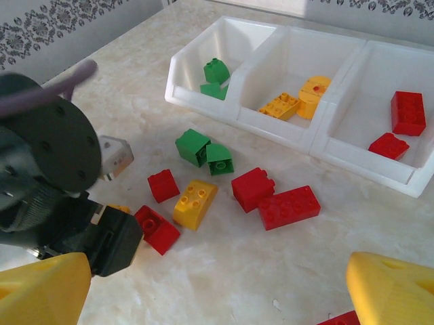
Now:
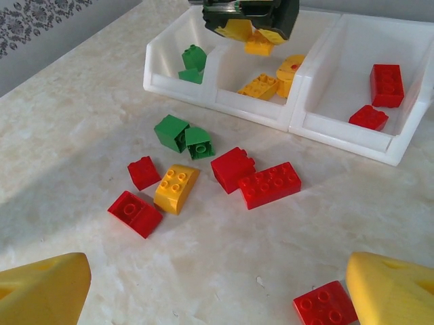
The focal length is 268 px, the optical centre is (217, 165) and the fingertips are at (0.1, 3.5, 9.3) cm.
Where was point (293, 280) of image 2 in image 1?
[309, 306]
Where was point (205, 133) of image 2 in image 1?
[227, 150]
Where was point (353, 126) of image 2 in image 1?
[375, 155]
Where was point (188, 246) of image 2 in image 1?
[206, 264]
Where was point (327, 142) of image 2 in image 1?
[347, 167]
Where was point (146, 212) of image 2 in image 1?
[165, 229]
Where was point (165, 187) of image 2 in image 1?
[185, 203]
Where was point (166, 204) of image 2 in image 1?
[185, 220]
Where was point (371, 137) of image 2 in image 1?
[393, 168]
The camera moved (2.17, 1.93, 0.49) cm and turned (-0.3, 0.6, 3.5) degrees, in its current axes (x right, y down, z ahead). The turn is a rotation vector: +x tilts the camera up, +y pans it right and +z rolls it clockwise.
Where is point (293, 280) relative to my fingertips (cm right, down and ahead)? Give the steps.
Same point in image 1: (309, 306)
Lens distortion: small
Corrected for the turn = (309, 306) rotated by (0.3, -0.6, -3.5) degrees = (314, 298)
Disparity in x = 314 - 293 = 21 px
Pixels from centre = 314 - 217 = 97 px
Depth = (focal length · move right - pixels from centre · move ahead) / disparity = (268 · 2.17 - 97 · 0.49) / 21 = (581.56 - 47.53) / 21 = 534.03 / 21 = 25.4 cm
Right of the camera = (x - centre x) · depth / focal length = (293 - 217) · 25.4 / 268 = 7.2 cm
Down from the camera = (y - centre y) · depth / focal length = (280 - 165) · 25.4 / 268 = 10.9 cm
From the fingertips = (right, down, depth) - fingertips = (7.2, 10.9, 25.4) - (0.1, 3.5, 9.3) = (7.1, 7.4, 16.1) cm
Between the fingers? no
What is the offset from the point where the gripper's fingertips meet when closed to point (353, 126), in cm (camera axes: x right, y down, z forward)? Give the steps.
Same point in image 1: (375, 155)
Lens distortion: small
Corrected for the turn = (375, 155) rotated by (0.3, -0.6, -3.5) degrees = (370, 144)
Disparity in y = 144 - 126 = 18 px
Pixels from centre = 144 - 165 = -21 px
Depth = (focal length · move down - pixels from centre · move ahead) / disparity = (268 · 1.93 - (-21) · 0.49) / 18 = (517.24 - (-10.29)) / 18 = 527.53 / 18 = 29.3 cm
Right of the camera ≈ 15.1 cm
Down from the camera ≈ -4.3 cm
From the fingertips = (right, down, depth) - fingertips = (15.1, -4.3, 29.3) - (0.1, 3.5, 9.3) = (15.0, -7.8, 20.0) cm
Between the fingers? no
